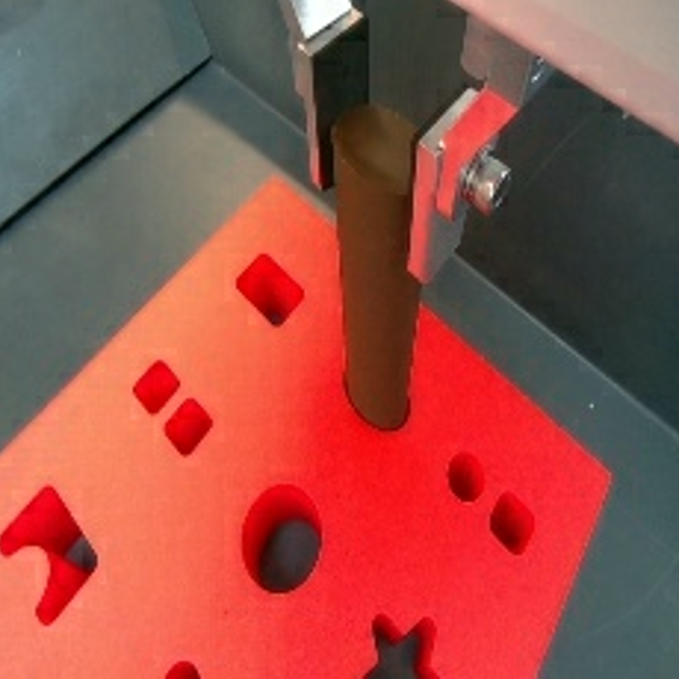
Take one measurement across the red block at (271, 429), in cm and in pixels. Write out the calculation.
True span ≈ 25.9 cm
Edges: (28, 429), (559, 429)
Span in pixels = 559 - 28 = 531 px
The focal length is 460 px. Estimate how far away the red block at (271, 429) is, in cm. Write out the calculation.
Depth = focal length × true span / span in pixels = 460 × 25.9 / 531 = 22.4 cm
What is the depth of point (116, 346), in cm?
23.7
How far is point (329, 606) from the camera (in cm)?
19.3
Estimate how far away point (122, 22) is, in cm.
36.6
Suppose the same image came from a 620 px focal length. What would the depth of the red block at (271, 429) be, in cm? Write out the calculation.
Depth = focal length × true span / span in pixels = 620 × 25.9 / 531 = 30.2 cm
